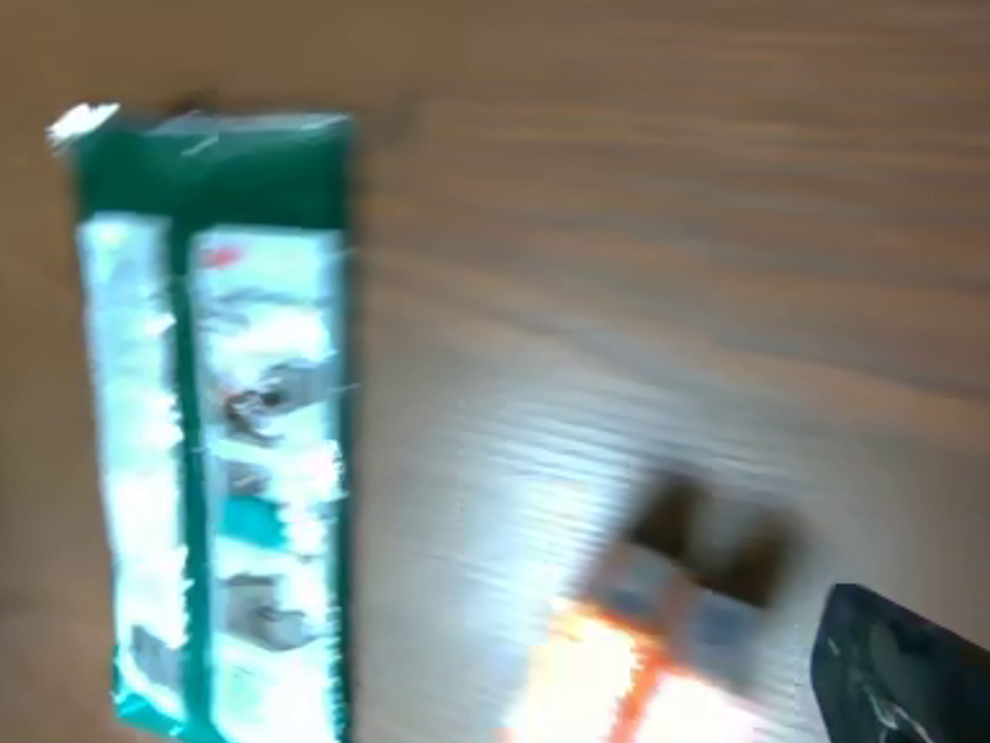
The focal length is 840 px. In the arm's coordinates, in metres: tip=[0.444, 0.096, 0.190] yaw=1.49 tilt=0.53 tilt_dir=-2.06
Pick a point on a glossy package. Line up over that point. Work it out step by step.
Glossy package: pixel (214, 191)
Spot straight below the gripper: (677, 353)
Error right in the image: about -0.180 m
Error up in the image: about 0.048 m
Image right, in the arm's axes = (cos(yaw), sin(yaw)) = (cos(1.49), sin(1.49)) = (0.081, 0.997)
Image up, in the arm's axes = (-sin(yaw), cos(yaw)) = (-0.997, 0.081)
Move = error right * image right + error up * image up = -0.180 * (0.081, 0.997) + 0.048 * (-0.997, 0.081) = (-0.062, -0.176) m
New position = tip + move = (0.444, 0.096) + (-0.062, -0.176) = (0.382, -0.080) m
Length of the move = sqrt((-0.062)^2 + (-0.176)^2) = 0.187 m
Lined up to begin with (within 0.02 m)? 0.187 >= 0.02, so no
